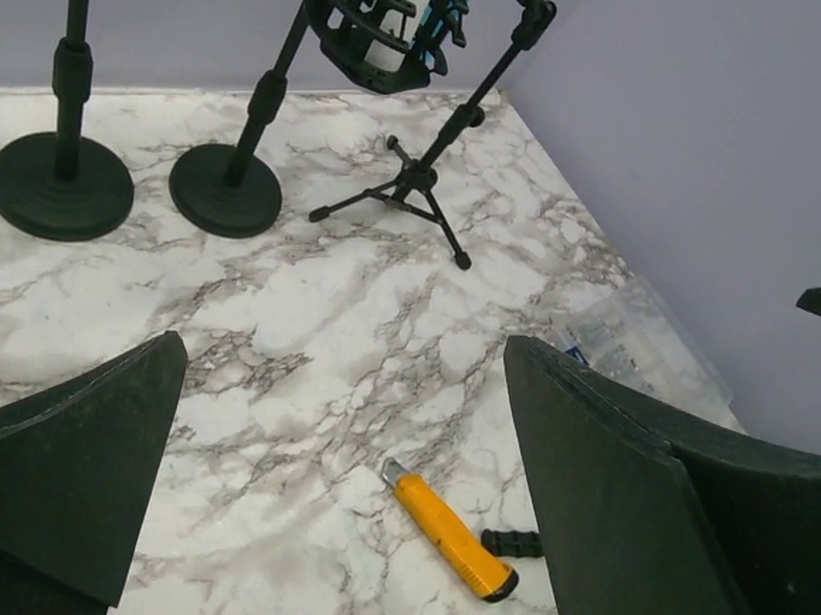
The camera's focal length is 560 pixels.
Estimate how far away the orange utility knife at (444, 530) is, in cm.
46.4
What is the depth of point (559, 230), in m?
0.795
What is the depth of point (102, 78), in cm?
55.5
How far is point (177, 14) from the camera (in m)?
0.538
